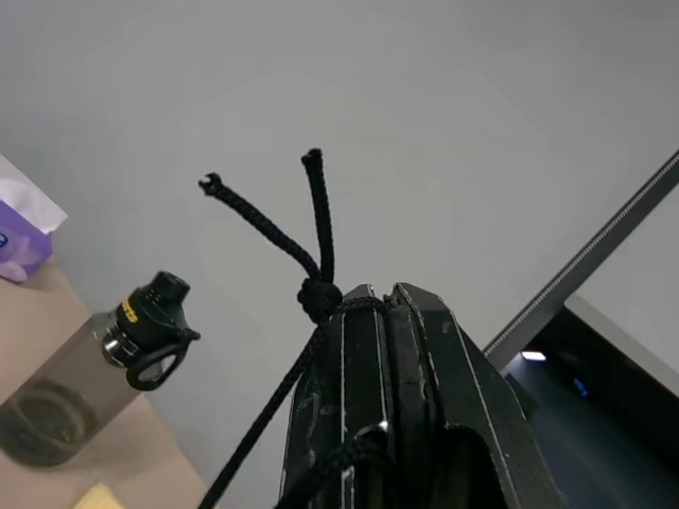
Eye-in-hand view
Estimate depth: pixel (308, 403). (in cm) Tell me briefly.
The z-distance from the camera to pixel (308, 403) is 6.5 cm.

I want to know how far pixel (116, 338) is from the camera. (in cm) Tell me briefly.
In camera coordinates, pixel (116, 338) has a depth of 29.6 cm.

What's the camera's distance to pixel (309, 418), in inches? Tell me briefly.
Pixel (309, 418) is at a depth of 2.5 in.

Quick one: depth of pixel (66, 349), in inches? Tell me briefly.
From the lens, pixel (66, 349) is about 11.9 in away.

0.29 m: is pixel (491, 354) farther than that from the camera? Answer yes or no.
Yes

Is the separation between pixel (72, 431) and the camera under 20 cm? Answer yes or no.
No

